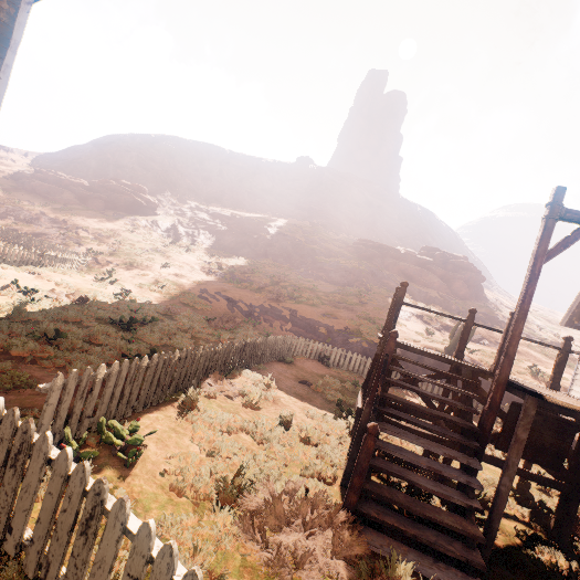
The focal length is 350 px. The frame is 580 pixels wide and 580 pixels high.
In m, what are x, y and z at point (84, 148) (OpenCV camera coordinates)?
(-33.68, -23.25, 57.81)

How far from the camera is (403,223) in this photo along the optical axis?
232ft

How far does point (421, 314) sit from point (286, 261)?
18453mm

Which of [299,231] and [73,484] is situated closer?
[73,484]

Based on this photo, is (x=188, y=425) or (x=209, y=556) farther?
(x=188, y=425)

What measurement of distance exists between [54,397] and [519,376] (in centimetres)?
2324

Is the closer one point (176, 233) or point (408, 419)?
point (408, 419)

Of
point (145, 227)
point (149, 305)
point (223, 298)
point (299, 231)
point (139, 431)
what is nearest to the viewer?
point (139, 431)

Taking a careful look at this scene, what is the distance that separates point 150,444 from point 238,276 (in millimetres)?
27241

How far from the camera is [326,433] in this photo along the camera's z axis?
7592 mm

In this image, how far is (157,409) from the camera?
20.8 feet

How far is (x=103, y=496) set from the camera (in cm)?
250

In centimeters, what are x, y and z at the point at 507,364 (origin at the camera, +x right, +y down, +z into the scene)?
(339, 114, 553)

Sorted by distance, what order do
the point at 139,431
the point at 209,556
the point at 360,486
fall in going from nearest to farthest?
the point at 209,556 → the point at 360,486 → the point at 139,431

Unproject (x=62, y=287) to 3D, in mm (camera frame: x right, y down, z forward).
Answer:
(-10511, -130, 16226)

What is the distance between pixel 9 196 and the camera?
118 ft

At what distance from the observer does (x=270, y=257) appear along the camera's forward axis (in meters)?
43.4

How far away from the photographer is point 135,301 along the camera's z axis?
53.5ft

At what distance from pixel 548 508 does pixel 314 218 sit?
193ft

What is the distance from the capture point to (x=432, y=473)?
7.42m

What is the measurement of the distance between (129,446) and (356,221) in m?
64.2

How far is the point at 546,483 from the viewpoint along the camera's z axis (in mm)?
6054

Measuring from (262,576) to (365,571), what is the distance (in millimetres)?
1066
